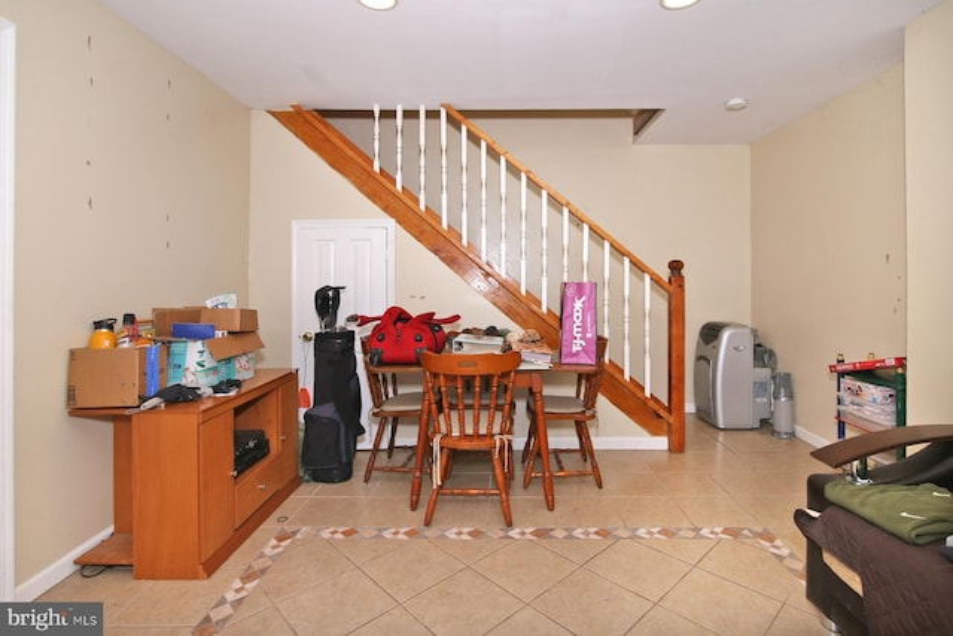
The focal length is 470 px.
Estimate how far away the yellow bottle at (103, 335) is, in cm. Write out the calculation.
Edges: (102, 318), (102, 349)
Physical size ≈ 13.5 cm
Size in pixels = 349 - 318 = 31 px
Depth = focal length · physical size / size in pixels = 470 · 13.5 / 31 = 204.7 cm
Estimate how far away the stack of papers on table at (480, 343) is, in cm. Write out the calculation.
Edges: (451, 342), (503, 346)
Physical size ≈ 31.6 cm
Size in pixels = √((503 - 451)² + (346 - 342)²) = 52 px
Depth = focal length · physical size / size in pixels = 470 · 31.6 / 52 = 285.6 cm
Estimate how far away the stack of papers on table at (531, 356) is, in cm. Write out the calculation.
Edges: (511, 347), (552, 352)
Physical size ≈ 25.0 cm
Size in pixels = √((552 - 511)² + (352 - 347)²) = 41 px
Depth = focal length · physical size / size in pixels = 470 · 25.0 / 41 = 286.6 cm
